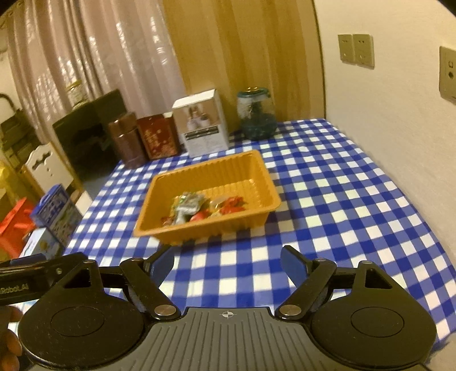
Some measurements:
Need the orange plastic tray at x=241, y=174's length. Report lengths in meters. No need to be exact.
0.27
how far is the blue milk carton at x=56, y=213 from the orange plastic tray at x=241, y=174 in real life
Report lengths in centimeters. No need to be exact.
90
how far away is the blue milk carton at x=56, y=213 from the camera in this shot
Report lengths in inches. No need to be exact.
31
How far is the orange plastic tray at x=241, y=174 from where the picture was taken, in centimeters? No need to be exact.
52
